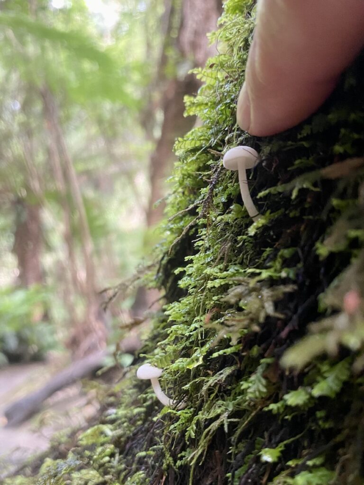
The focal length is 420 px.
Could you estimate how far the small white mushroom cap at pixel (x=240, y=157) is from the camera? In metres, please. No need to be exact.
Estimated at 0.08 m.
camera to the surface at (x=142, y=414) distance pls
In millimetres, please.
I'd say 112 mm.
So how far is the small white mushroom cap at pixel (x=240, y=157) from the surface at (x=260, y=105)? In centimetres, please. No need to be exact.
Approximately 1 cm.
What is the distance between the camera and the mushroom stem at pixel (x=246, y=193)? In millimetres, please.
Approximately 85 mm.
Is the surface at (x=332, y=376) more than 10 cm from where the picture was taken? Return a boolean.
false
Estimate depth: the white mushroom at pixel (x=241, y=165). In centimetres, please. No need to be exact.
I'd say 9 cm.
